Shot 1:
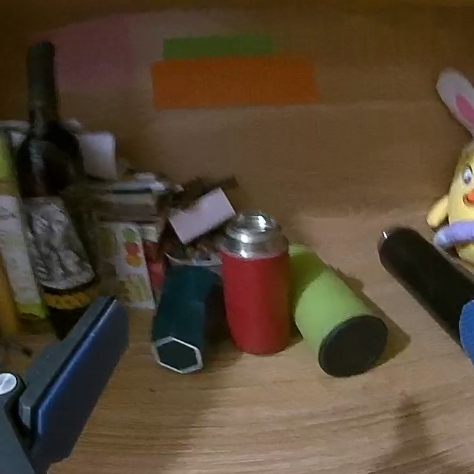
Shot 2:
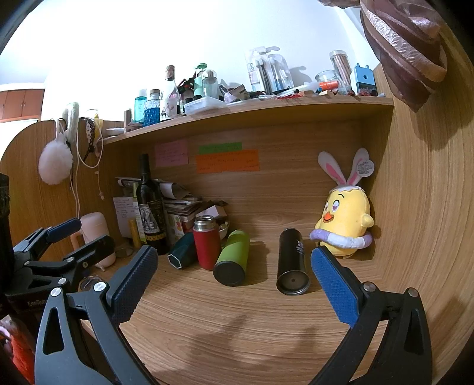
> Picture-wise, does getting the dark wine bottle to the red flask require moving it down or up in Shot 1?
Down
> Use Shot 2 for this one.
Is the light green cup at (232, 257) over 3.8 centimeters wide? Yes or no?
Yes
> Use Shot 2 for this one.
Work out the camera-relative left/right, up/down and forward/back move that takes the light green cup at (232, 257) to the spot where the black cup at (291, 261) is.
Right by 11.7 centimeters; down by 0.1 centimeters; back by 3.1 centimeters
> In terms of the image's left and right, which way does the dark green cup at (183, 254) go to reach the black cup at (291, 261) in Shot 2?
Right
